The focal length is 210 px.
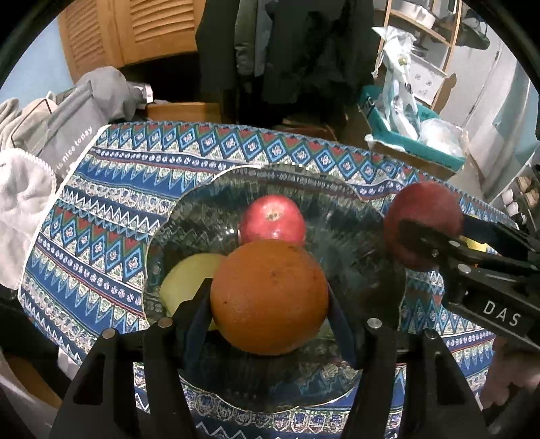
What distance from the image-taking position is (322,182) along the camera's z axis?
225 mm

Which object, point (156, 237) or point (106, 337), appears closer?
point (106, 337)

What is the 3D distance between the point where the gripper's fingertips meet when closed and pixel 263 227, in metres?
0.063

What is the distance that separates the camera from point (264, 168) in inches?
9.20

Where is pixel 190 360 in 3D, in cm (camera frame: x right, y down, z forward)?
(-3.0, 5.1, 6.4)

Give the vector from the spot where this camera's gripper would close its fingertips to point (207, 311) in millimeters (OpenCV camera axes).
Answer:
(-30, 6, -38)

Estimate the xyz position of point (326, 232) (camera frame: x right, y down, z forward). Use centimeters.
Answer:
(6.6, 0.6, 22.9)

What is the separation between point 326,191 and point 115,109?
676 mm

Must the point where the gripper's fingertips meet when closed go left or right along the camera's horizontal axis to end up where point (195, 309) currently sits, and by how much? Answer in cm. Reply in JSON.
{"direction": "left", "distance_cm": 3.2}

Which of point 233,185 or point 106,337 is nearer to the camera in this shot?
point 106,337

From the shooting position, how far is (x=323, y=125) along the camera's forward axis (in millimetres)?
700

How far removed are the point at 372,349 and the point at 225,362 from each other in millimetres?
138

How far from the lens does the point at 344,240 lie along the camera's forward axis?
0.731ft

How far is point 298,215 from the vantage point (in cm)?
19.6

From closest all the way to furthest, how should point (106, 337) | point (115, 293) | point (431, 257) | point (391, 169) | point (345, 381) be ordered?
point (106, 337) < point (431, 257) < point (345, 381) < point (115, 293) < point (391, 169)

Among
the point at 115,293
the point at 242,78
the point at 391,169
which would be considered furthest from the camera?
the point at 242,78

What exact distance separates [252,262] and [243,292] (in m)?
0.014

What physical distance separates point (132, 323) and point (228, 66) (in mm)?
580

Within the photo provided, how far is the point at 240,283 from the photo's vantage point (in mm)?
87

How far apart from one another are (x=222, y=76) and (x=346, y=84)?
0.338m

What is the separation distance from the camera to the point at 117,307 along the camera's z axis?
181 millimetres

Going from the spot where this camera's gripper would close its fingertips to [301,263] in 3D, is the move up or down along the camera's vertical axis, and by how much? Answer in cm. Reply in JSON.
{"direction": "up", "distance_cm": 1.8}

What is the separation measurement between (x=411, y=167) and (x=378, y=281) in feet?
0.782

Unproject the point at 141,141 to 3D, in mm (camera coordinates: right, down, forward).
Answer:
(-225, -152, 296)

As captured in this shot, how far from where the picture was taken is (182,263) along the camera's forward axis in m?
0.160

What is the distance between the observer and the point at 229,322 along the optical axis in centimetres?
8.5
